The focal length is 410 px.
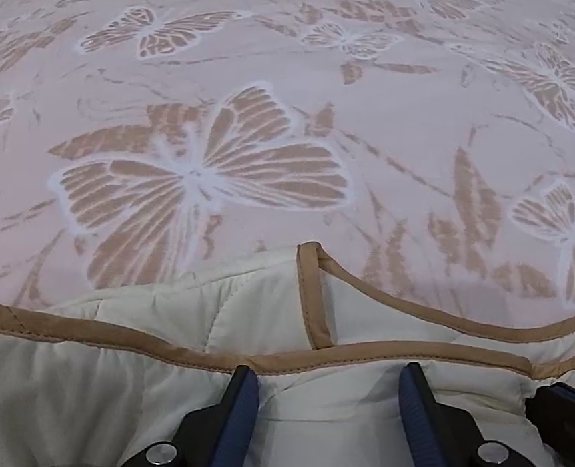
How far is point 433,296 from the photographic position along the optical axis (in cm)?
13.3

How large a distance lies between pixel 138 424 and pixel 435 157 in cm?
16.4

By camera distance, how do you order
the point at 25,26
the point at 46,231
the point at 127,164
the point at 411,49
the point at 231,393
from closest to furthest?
the point at 231,393 → the point at 46,231 → the point at 127,164 → the point at 411,49 → the point at 25,26

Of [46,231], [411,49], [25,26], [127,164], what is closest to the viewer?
[46,231]

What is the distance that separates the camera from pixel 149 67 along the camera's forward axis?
239 millimetres

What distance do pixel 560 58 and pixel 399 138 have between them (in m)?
0.253

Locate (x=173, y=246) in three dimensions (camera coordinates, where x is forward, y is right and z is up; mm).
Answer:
(147, -42, -4)

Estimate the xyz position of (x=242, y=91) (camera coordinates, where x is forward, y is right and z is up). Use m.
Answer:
(0.215, -0.026, 0.078)

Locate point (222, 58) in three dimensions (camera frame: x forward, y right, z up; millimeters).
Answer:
(245, -43, 112)

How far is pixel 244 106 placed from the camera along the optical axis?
0.205 metres

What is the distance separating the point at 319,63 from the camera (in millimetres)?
240

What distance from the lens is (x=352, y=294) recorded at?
13.1 centimetres

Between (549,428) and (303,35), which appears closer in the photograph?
(549,428)

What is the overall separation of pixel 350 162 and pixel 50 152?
152 millimetres

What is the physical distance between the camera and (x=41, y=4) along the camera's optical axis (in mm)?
384

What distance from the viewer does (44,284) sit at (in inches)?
5.31

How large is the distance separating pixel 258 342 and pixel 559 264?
0.125m

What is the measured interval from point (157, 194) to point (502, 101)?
20.5cm

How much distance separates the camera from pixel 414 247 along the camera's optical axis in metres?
0.147

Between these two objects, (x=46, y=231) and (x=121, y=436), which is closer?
(x=121, y=436)

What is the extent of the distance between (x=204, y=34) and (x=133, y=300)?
22.6cm

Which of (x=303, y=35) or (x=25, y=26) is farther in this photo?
(x=25, y=26)

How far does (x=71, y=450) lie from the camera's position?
3.66 inches
